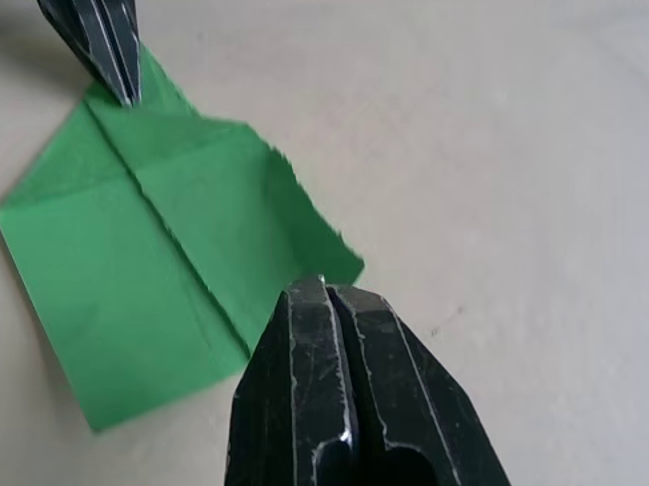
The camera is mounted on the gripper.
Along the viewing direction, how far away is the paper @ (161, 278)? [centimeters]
14.1 centimeters
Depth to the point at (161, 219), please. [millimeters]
151 millimeters
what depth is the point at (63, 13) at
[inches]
6.2 inches
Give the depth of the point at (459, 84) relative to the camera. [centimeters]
20.8 centimeters
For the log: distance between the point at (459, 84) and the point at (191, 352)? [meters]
0.147 meters
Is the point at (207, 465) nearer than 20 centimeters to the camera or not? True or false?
True
